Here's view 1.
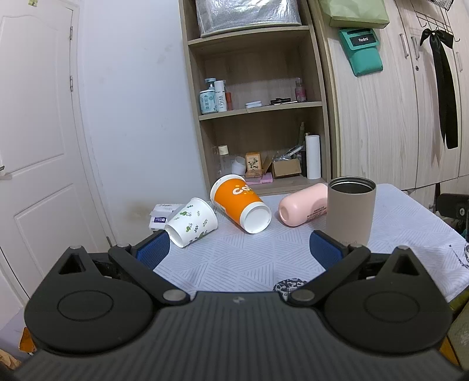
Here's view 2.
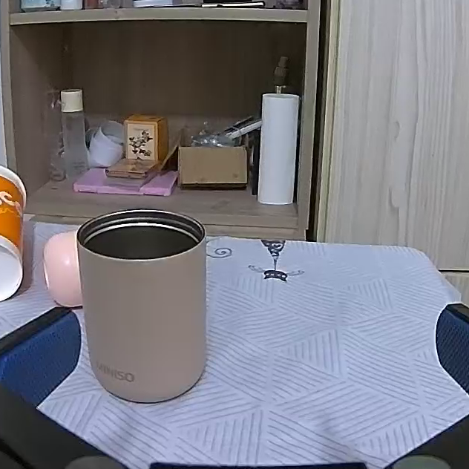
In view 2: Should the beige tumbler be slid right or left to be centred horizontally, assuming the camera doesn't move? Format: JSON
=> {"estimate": "right"}
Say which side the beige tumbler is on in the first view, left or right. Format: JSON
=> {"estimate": "right"}
